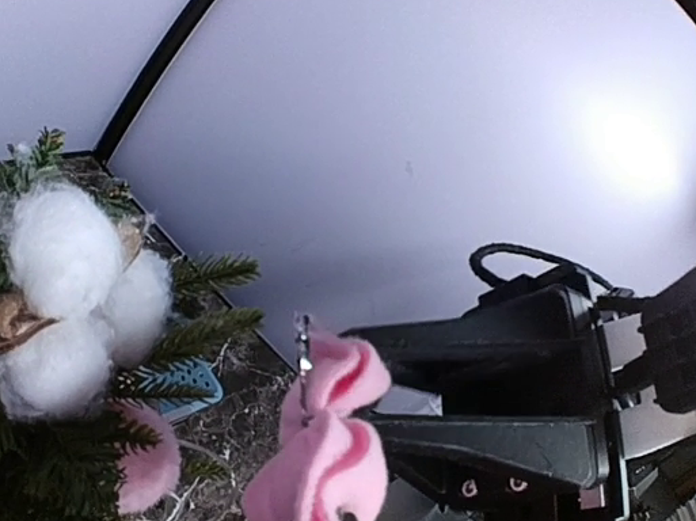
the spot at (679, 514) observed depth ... 310.2 cm
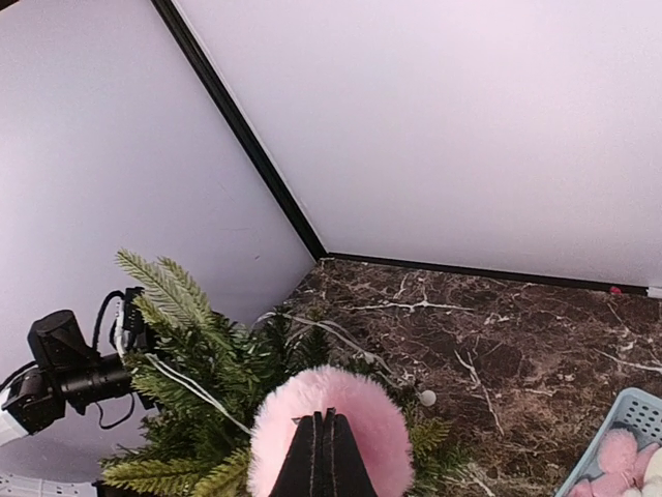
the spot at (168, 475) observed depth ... 13.1 cm
